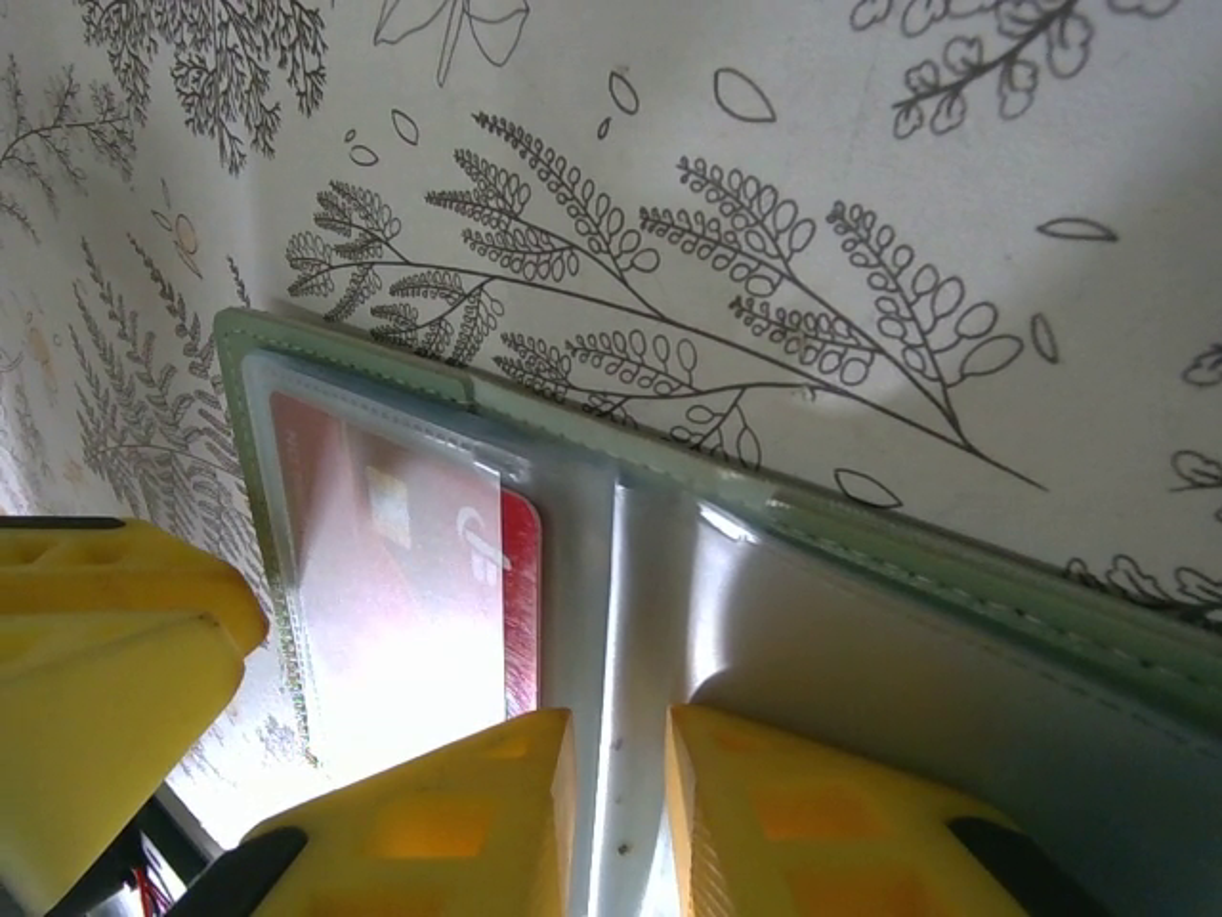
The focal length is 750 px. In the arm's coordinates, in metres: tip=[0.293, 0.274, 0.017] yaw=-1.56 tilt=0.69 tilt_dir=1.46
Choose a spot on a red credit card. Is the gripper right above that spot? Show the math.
Red credit card: pixel (413, 581)
Where the gripper would land: (637, 731)
Offset right in the image ≈ -0.036 m
Offset up in the image ≈ 0.012 m
Image right, in the arm's axes = (cos(yaw), sin(yaw)) = (cos(-1.56), sin(-1.56)) = (0.011, -1.000)
Image up, in the arm's axes = (-sin(yaw), cos(yaw)) = (1.000, 0.011)
Move = offset right × image right + offset up × image up = -0.036 × (0.011, -1.000) + 0.012 × (1.000, 0.011) = (0.012, 0.036) m
New position = tip + move = (0.293, 0.274) + (0.012, 0.036) = (0.305, 0.310) m
Length of the move = √(0.012² + 0.036²) = 0.038 m
Lined up (within 0.02 m)? 0.038 ≥ 0.02, so no
